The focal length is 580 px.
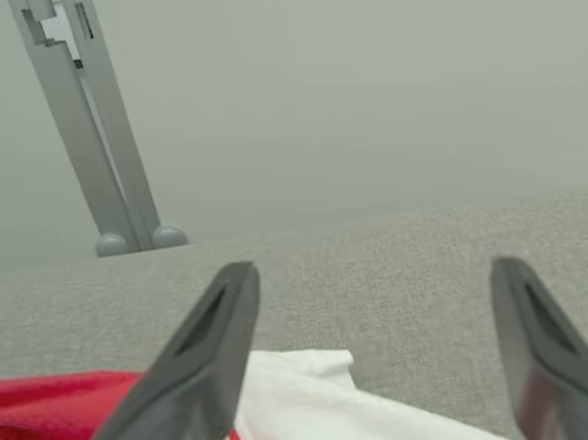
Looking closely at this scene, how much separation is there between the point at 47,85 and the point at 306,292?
452 mm

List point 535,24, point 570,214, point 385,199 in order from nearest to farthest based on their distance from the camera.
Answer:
point 570,214 < point 535,24 < point 385,199

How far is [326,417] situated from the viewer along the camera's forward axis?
0.21 meters

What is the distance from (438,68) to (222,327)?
1.956 feet

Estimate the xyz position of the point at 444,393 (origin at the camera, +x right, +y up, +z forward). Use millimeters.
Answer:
(66, -75, 245)

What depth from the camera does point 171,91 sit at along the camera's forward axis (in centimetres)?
64.9

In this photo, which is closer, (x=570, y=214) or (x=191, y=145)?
(x=570, y=214)

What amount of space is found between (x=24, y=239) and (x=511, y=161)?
0.59 metres

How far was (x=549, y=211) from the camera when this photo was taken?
381 millimetres

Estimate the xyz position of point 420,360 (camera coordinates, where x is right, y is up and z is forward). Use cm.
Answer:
(5.9, -6.6, 26.5)

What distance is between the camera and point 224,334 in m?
0.09

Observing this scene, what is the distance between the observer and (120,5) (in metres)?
0.61

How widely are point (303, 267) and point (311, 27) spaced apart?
343mm

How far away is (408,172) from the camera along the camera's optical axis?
69.0cm

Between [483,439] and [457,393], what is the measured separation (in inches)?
1.87

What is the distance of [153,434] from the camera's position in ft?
0.24

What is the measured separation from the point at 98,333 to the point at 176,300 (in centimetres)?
4.5

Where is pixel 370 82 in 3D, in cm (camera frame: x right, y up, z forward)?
(8.6, 15.1, 64.1)

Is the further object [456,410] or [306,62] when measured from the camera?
[306,62]

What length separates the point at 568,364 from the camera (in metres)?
0.08

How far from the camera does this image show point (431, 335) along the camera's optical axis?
28.0cm

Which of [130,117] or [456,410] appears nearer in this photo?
[456,410]

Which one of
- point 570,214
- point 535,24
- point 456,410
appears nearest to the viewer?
point 456,410
